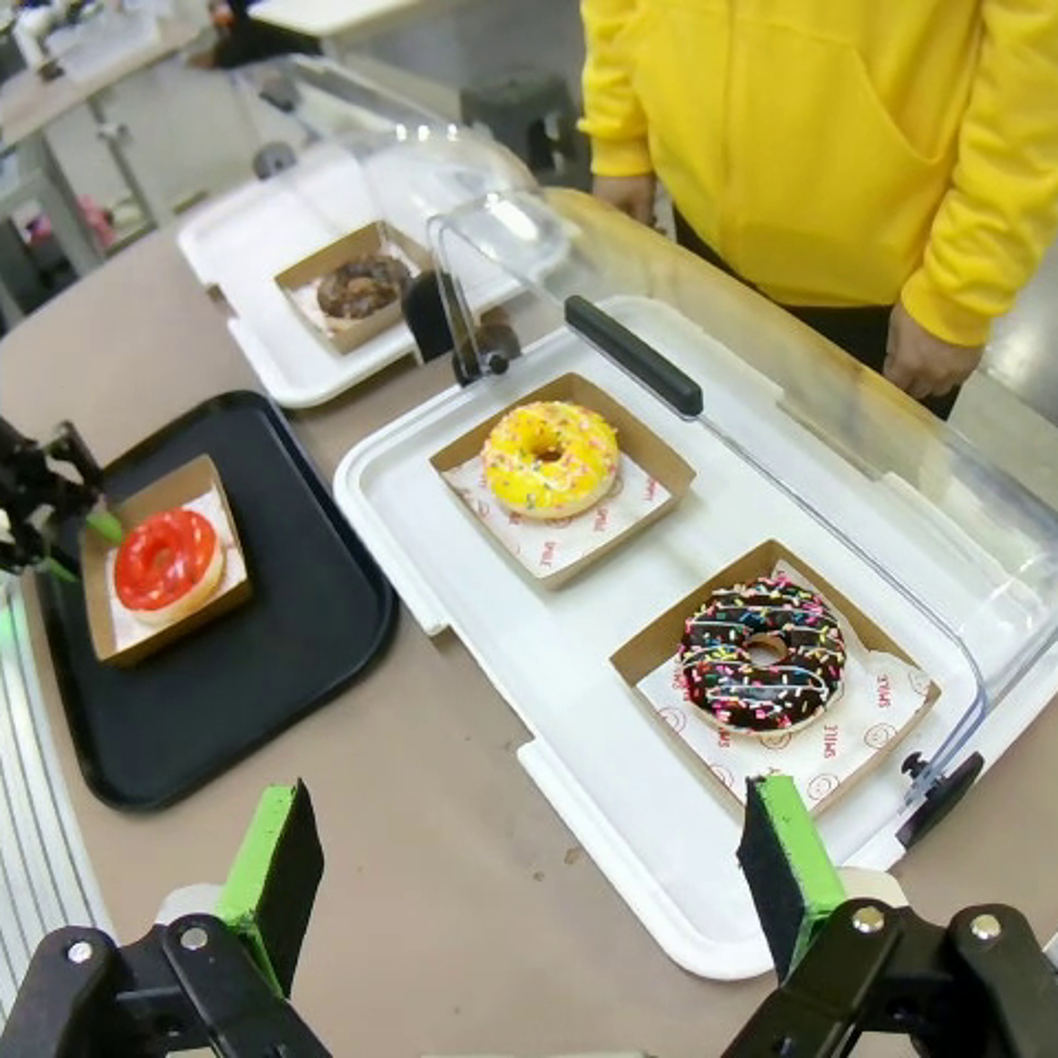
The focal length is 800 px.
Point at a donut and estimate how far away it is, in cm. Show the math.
Location: (779, 616)
Edge pixels: (684, 677), (841, 638)
Size in the image = √((841 − 684)² + (677 − 638)²) = 162 px
True size ≈ 9.0 cm
Distance from the camera = focal length × true size / size in the image = 800 × 9.0 / 162 = 44.4 cm
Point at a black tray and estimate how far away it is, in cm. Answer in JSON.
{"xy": [162, 726], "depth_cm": 49.4}
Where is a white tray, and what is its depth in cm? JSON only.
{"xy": [660, 832], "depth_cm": 41.3}
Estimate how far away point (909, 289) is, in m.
0.569
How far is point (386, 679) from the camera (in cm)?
49.5
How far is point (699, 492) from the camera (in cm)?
53.9
